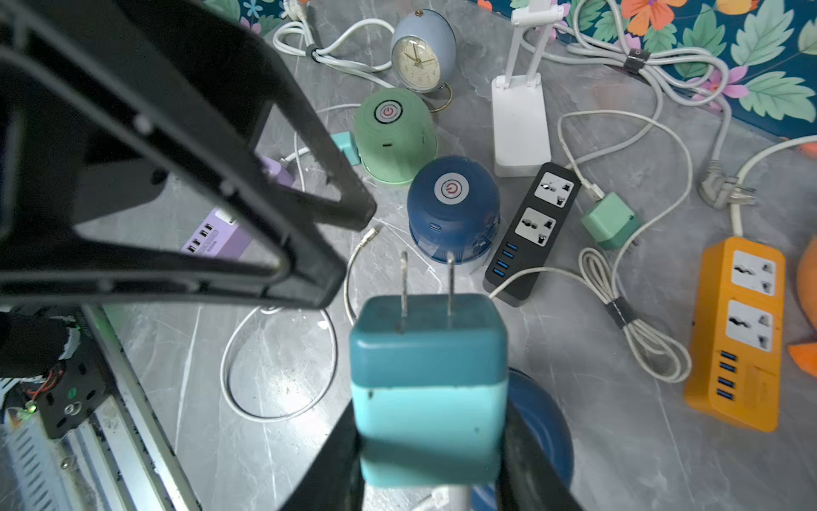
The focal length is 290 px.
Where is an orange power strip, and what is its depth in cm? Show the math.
Position in the image: (733, 382)
Edge pixels: (729, 422), (751, 241)
Size in the image = sqrt((751 - 729)^2 + (422 - 241)^2) = 182 px
Physical size: about 16.0 cm
Depth = focal length * physical size / size in the image = 290 * 16.0 / 182 = 25.5 cm
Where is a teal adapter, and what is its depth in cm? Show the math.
Position in the image: (611, 222)
Edge pixels: (594, 205), (626, 239)
Size in the image = sqrt((626 - 594)^2 + (239 - 205)^2) = 47 px
Physical size: about 4.7 cm
Depth = focal length * physical size / size in the image = 290 * 4.7 / 47 = 29.0 cm
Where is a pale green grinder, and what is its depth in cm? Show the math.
Position in the image: (395, 137)
Edge pixels: (357, 146), (433, 125)
Size in the image = sqrt((433 - 357)^2 + (146 - 125)^2) = 79 px
Physical size: about 7.9 cm
Depth = focal length * physical size / size in the image = 290 * 7.9 / 79 = 29.0 cm
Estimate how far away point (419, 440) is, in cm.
7.3
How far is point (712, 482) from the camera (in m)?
0.244
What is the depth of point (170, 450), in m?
0.312
